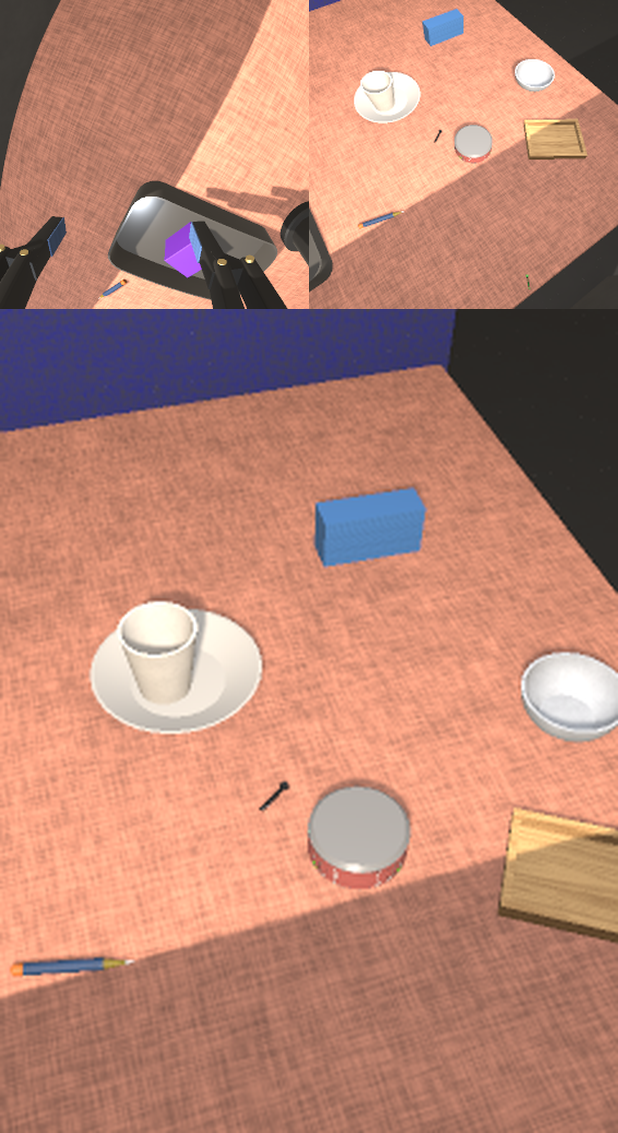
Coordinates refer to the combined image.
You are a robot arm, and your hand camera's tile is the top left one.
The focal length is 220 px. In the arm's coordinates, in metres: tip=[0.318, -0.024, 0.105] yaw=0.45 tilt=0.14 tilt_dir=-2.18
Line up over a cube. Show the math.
Cube: pixel (181, 252)
Going straight down, the gripper lands at: (149, 159)
Offset right in the image ≈ 0.050 m
Offset up in the image ≈ -0.106 m
Image right, in the arm's axes = (cos(yaw), sin(yaw)) = (cos(0.45), sin(0.45)) = (0.900, 0.435)
Image up, in the arm's axes = (-sin(yaw), cos(yaw)) = (-0.435, 0.900)
Move = offset right × image right + offset up × image up = 0.050 × (0.900, 0.435) + (-0.106) × (-0.435, 0.900) = (0.091, -0.074) m
New position = tip + move = (0.318, -0.024) + (0.091, -0.074) = (0.409, -0.098) m
Length of the move = √(0.091² + (-0.074)²) = 0.117 m
Lined up before the move (within 0.02 m)? 0.117 ≥ 0.02, so no
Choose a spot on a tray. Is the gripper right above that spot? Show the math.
Tray: pixel (167, 221)
Going straight down, the gripper lands at: (149, 159)
Offset right in the image ≈ 0.029 m
Offset up in the image ≈ -0.090 m
Image right, in the arm's axes = (cos(yaw), sin(yaw)) = (cos(0.45), sin(0.45)) = (0.900, 0.435)
Image up, in the arm's axes = (-sin(yaw), cos(yaw)) = (-0.435, 0.900)
Move = offset right × image right + offset up × image up = 0.029 × (0.900, 0.435) + (-0.090) × (-0.435, 0.900) = (0.065, -0.068) m
New position = tip + move = (0.318, -0.024) + (0.065, -0.068) = (0.383, -0.092) m
Length of the move = √(0.065² + (-0.068)²) = 0.094 m
Lined up (within 0.02 m)? 0.094 ≥ 0.02, so no
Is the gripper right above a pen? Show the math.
Pen: pixel (114, 287)
Going straight down, the gripper lands at: (149, 159)
Offset right in the image ≈ -0.057 m
Offset up in the image ≈ -0.251 m
Image right, in the arm's axes = (cos(yaw), sin(yaw)) = (cos(0.45), sin(0.45)) = (0.900, 0.435)
Image up, in the arm's axes = (-sin(yaw), cos(yaw)) = (-0.435, 0.900)
Move = offset right × image right + offset up × image up = -0.057 × (0.900, 0.435) + (-0.251) × (-0.435, 0.900) = (0.058, -0.251) m
New position = tip + move = (0.318, -0.024) + (0.058, -0.251) = (0.376, -0.275) m
Length of the move = √(0.058² + (-0.251)²) = 0.258 m
Lined up (within 0.02 m)? 0.258 ≥ 0.02, so no
